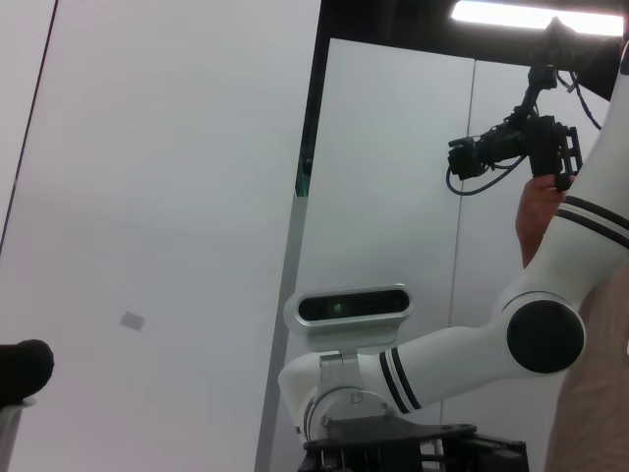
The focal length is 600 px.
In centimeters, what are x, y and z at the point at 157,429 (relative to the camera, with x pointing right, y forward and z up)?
(-20.4, 81.9, -25.9)

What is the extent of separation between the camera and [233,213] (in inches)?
34.25

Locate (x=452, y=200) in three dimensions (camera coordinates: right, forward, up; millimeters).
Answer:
(357, 1480, 96)

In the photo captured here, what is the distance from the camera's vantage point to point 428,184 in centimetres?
148.0

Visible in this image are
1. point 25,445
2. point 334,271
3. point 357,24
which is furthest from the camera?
point 357,24

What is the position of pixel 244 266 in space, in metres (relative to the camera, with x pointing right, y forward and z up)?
(-0.092, 0.862, -0.041)

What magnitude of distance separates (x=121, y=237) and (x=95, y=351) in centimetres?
16.0

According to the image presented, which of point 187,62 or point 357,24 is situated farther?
point 357,24

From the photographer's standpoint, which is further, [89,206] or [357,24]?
[357,24]

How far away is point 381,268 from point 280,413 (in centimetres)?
41.1

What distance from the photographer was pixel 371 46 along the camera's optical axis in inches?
60.39

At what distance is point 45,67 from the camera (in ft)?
2.81

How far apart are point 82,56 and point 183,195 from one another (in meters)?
0.25

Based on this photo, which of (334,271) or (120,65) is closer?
(120,65)

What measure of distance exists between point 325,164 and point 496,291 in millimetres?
514

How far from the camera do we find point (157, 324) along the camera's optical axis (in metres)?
0.84

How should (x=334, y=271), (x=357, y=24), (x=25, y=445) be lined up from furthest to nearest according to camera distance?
1. (x=357, y=24)
2. (x=334, y=271)
3. (x=25, y=445)

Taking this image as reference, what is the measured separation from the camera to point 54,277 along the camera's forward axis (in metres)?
0.83

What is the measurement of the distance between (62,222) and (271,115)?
0.33 metres

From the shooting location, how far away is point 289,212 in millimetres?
879

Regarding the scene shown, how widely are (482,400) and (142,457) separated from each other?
859 millimetres

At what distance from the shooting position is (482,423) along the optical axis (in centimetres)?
139.6

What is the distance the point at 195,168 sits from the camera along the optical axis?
0.87 meters
